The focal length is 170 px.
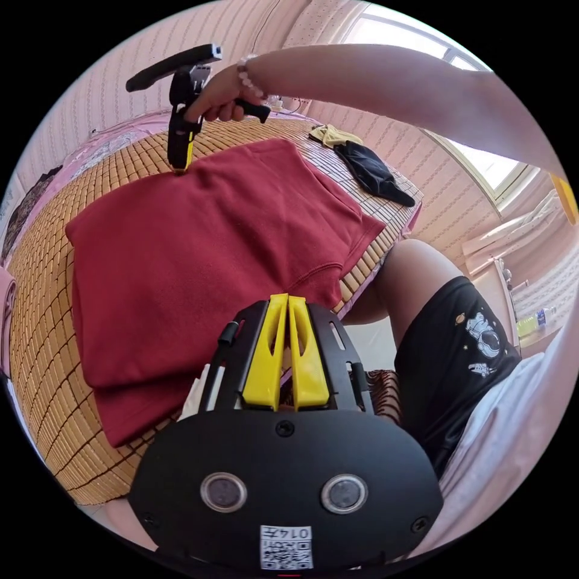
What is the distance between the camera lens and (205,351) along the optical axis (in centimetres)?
13.7

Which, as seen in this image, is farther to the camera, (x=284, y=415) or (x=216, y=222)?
(x=216, y=222)

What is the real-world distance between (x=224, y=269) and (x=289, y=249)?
0.08 m

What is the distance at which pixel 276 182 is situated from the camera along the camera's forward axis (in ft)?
0.80

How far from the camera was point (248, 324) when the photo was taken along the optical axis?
3.61 inches

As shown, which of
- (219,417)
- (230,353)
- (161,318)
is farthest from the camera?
(161,318)

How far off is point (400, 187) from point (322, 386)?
83.1cm

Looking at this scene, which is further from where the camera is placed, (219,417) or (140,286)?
(140,286)

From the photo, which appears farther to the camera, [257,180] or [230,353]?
[257,180]

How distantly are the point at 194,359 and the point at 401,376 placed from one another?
291 mm

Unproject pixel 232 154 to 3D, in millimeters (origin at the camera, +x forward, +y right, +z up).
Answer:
(238, -111, 259)

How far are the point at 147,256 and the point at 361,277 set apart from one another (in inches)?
11.99

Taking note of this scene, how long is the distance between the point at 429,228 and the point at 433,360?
61.89 inches

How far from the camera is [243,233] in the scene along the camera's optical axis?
19.2cm

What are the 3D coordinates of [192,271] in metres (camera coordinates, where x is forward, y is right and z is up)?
(0.159, -0.106, 0.024)

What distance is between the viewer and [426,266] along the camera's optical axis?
260 mm

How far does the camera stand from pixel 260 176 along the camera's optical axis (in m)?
0.23

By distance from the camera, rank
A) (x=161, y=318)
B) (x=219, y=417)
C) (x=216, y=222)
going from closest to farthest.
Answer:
(x=219, y=417) → (x=161, y=318) → (x=216, y=222)

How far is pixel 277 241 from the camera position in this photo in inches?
7.84

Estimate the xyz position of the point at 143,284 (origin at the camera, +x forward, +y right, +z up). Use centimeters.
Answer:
(13.4, -15.3, 1.0)

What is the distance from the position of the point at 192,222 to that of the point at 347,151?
1.987 ft

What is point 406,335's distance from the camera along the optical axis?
0.25 m

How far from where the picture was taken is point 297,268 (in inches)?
7.75
